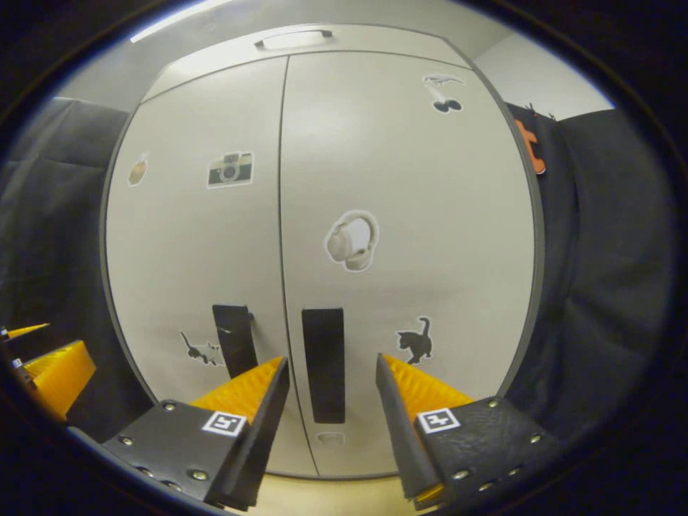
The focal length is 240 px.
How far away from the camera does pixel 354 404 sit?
20.3 centimetres

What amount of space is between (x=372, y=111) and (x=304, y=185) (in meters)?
0.110

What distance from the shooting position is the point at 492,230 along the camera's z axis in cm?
18.6

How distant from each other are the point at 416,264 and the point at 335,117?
0.171 m

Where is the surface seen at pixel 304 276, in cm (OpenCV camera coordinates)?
(-3.3, 1.8, 18.9)

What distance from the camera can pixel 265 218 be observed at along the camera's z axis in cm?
18.5

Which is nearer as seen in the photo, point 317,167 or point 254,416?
point 254,416

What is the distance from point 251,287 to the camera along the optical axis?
0.190m

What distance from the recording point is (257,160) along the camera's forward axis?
18.1 cm

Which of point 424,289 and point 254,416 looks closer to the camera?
point 254,416

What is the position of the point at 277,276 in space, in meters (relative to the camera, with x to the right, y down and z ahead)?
(-0.057, 0.018, 0.189)

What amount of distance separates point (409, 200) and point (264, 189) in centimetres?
12.5

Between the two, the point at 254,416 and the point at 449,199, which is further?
the point at 449,199

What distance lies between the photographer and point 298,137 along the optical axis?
17.9 cm

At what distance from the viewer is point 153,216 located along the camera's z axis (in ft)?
0.596

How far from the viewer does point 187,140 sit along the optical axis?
6.91 inches

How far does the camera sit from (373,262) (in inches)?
7.38

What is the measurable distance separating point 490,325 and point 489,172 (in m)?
0.176

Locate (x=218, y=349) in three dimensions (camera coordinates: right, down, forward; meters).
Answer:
(-0.131, 0.109, 0.197)

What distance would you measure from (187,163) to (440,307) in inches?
11.77

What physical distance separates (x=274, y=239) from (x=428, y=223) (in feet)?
0.434
